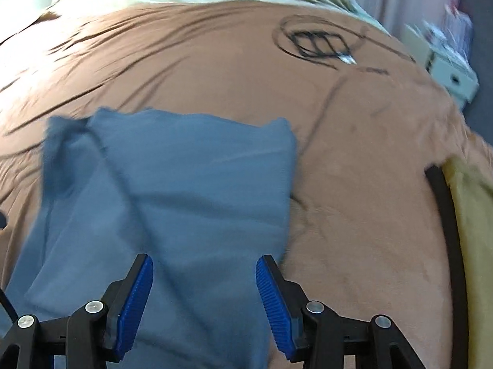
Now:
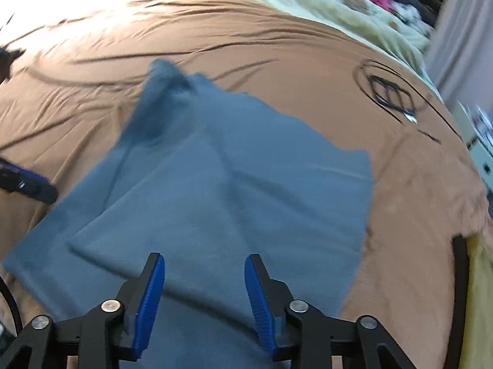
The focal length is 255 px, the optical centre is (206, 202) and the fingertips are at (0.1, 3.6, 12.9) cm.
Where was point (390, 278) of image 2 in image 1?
[345, 247]
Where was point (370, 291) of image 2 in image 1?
[318, 271]
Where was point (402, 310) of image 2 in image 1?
[371, 279]
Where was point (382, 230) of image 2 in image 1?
[324, 197]
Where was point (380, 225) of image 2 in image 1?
[320, 192]
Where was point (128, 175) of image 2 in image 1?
[54, 230]
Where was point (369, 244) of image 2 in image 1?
[306, 219]
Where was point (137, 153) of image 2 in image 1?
[58, 207]
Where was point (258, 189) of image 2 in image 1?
[161, 205]
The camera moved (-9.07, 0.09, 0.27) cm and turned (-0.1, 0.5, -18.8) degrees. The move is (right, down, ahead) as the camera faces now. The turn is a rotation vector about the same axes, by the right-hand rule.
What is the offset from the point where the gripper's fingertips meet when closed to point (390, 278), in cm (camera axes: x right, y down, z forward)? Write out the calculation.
In image 1: (345, 247)
Lens distortion: too large to triangulate
Depth ~ 22.2 cm
Right of the camera ~ 20.8 cm
Down from the camera ~ 8.5 cm
Offset = (right, down, depth) - fingertips = (20.8, 8.5, 22.2) - (0.1, 3.6, 12.9) = (20.7, 4.9, 9.3) cm
Is that point where the fingertips would close? no
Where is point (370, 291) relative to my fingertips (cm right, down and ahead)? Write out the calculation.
In image 1: (318, 271)
Lens distortion: too large to triangulate
Depth ~ 21.4 cm
Right of the camera ~ 17.1 cm
Down from the camera ~ 9.2 cm
Offset = (right, down, depth) - fingertips = (17.1, 9.2, 21.4) - (0.1, 3.6, 12.9) = (17.0, 5.6, 8.5) cm
Is that point where the fingertips would close? no
